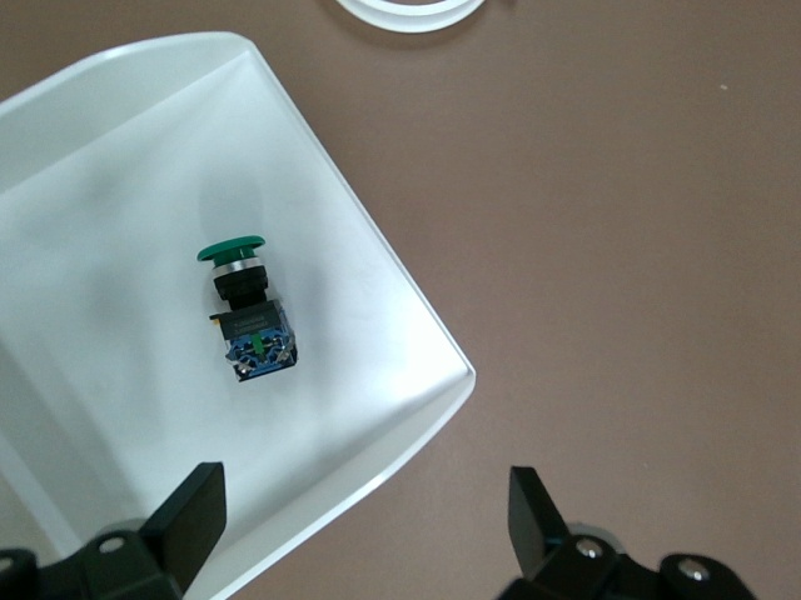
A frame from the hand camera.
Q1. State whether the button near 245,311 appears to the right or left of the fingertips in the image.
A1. left

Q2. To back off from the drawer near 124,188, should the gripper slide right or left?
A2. right

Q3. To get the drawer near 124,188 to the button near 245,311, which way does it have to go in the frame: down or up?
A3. down

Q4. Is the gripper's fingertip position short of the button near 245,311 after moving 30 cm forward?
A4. no

